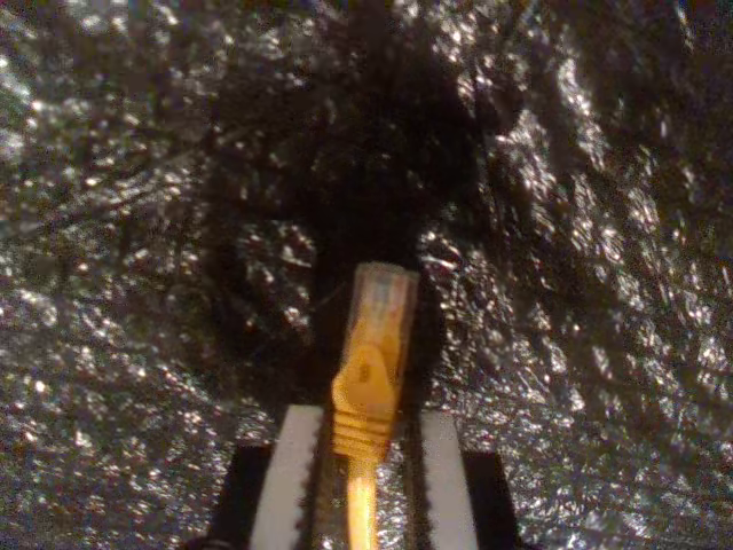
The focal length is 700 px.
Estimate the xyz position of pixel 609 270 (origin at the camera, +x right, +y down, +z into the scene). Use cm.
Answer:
(4.9, 0.0, 14.7)

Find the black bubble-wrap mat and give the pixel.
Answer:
[139, 288]

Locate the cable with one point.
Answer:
(369,379)

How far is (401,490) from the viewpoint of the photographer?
0.528 ft

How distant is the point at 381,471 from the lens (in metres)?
0.157

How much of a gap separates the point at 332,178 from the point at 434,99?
0.023 m

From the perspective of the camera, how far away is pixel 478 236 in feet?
0.450

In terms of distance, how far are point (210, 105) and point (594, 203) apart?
7.6 cm

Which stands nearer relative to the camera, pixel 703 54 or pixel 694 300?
pixel 703 54

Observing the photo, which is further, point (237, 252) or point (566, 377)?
point (566, 377)

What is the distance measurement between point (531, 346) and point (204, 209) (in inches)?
2.94

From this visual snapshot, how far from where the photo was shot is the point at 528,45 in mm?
123

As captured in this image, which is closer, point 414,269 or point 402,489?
point 414,269

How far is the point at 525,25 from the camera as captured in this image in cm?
12.2

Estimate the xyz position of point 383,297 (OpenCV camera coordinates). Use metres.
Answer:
(0.002, 0.004, 0.127)

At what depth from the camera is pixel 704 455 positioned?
0.176 m

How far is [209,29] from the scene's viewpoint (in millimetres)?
112

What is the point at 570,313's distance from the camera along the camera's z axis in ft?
0.490

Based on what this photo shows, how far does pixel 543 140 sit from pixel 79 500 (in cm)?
11.8
